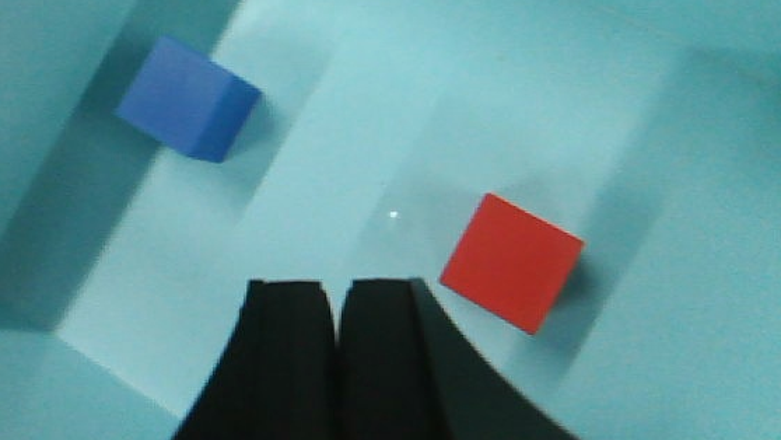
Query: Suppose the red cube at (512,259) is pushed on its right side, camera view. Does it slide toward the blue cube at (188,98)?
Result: Yes
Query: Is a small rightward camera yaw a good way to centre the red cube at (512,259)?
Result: Yes
